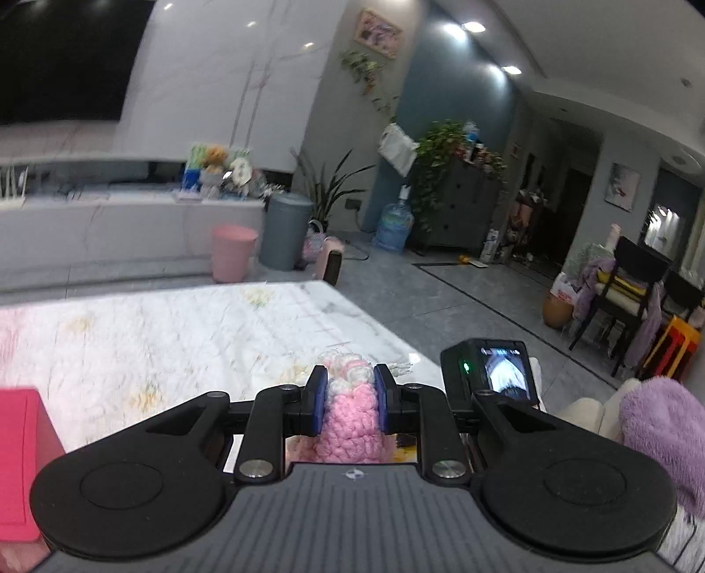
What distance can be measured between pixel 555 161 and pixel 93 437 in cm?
623.1

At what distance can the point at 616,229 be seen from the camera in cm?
206.5

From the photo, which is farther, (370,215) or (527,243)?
(527,243)

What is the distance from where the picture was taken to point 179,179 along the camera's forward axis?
159.4cm

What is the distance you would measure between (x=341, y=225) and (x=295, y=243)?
853 mm

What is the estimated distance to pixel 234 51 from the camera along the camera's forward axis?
1355 millimetres

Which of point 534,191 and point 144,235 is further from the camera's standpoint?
point 534,191

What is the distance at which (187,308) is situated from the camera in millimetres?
475

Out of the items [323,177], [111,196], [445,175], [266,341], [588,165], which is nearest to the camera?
[266,341]

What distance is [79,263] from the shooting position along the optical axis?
1155 millimetres

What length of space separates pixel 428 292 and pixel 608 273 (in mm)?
1264

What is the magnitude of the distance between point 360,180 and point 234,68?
1268mm

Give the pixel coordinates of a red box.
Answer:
(19, 458)

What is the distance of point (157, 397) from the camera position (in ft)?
0.984

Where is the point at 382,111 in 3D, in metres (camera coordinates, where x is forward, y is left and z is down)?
(2.206, -0.205, -1.394)

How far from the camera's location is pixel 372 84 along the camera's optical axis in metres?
2.032

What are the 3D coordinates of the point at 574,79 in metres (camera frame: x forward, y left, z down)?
(2.579, -2.576, -2.544)

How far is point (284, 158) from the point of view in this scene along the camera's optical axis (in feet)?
6.337
